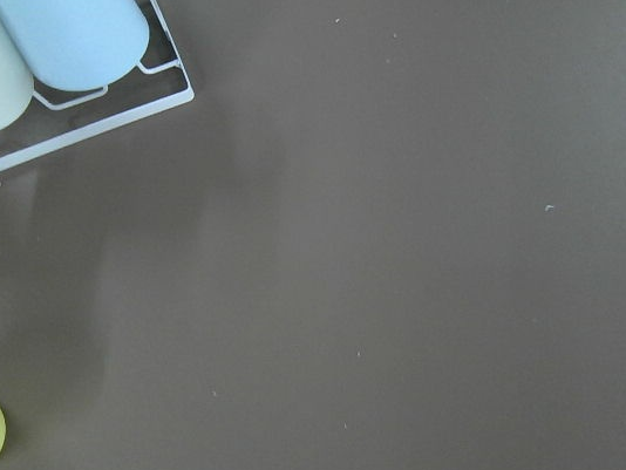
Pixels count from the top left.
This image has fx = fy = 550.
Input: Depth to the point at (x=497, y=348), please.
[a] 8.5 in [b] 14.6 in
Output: [b]
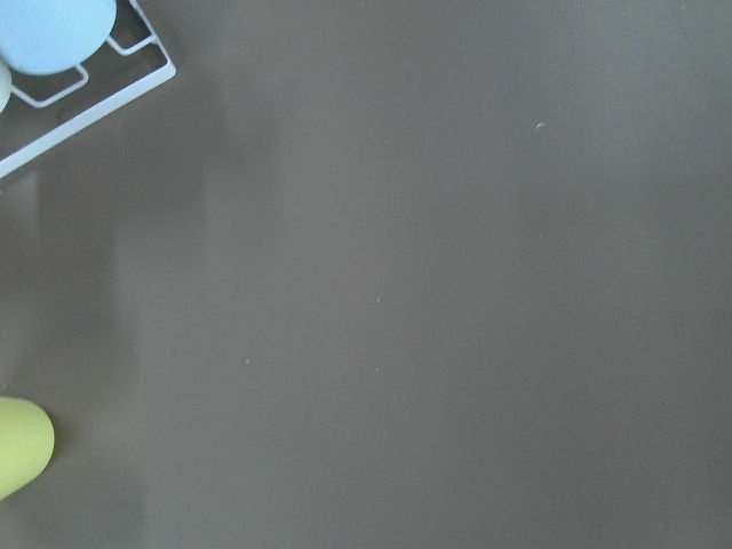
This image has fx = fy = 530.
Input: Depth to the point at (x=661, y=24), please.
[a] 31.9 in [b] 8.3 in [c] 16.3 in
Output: [c]
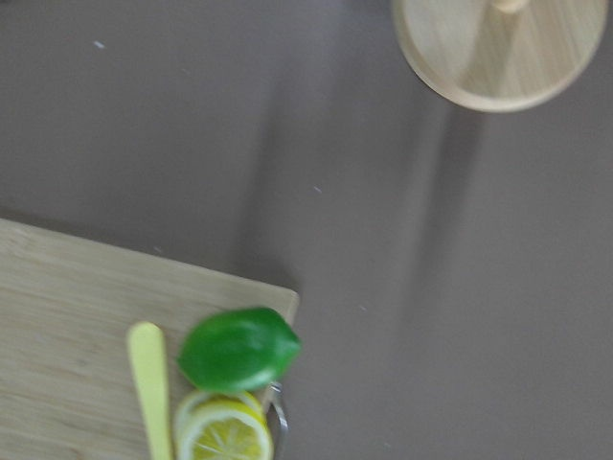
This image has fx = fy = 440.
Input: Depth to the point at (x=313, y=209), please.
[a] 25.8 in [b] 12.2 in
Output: [b]
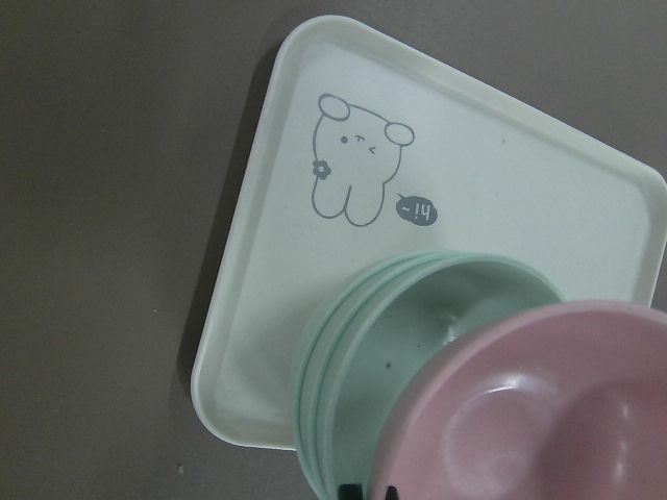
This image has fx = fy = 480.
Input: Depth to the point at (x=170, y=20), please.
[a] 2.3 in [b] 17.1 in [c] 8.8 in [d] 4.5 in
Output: [c]
